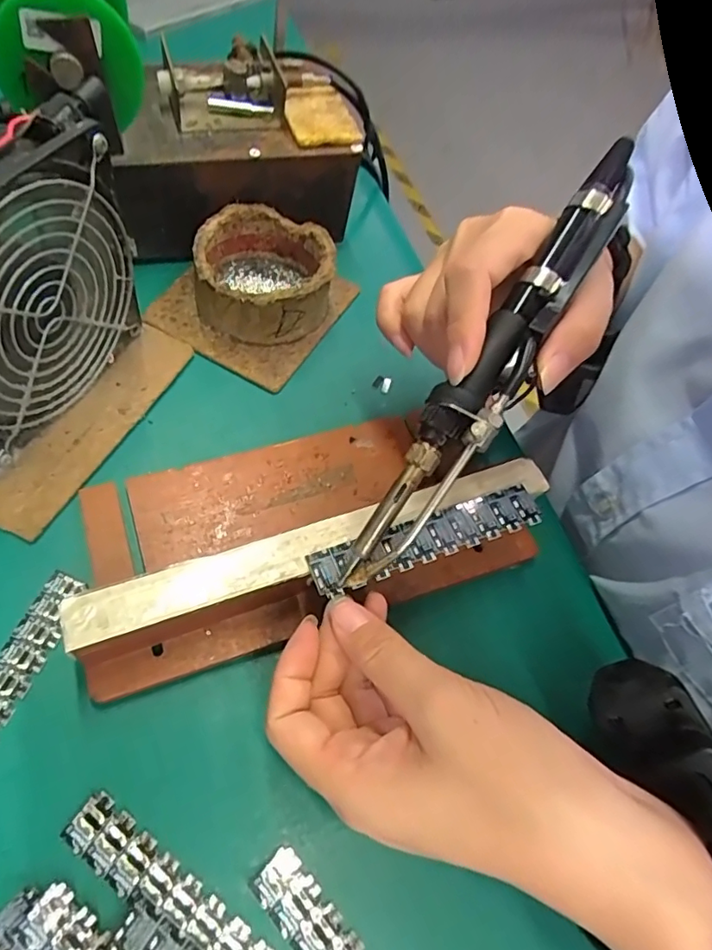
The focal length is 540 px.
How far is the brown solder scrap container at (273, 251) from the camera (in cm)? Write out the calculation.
Edges: (193, 272), (336, 272)
True span: about 8.8 cm
Span in the image = 336 - 193 = 143 px
Depth = focal length * true span / span in the image = 540 * 8.8 / 143 = 33.2 cm
